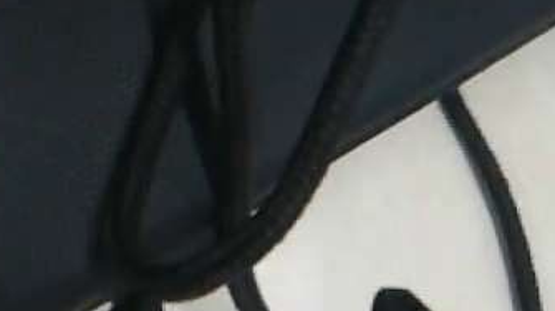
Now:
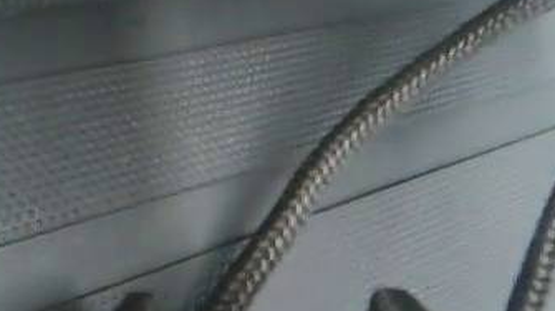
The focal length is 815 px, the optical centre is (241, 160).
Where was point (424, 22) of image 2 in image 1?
out of view
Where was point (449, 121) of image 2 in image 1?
out of view
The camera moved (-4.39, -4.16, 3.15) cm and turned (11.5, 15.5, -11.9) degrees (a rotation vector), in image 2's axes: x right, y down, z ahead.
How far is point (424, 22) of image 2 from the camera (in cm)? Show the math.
Match in image 1: out of view, so can't triangulate
Depth ≈ 20.6 cm
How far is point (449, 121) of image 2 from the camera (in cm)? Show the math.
Match in image 1: out of view, so can't triangulate
Depth ≈ 20.2 cm
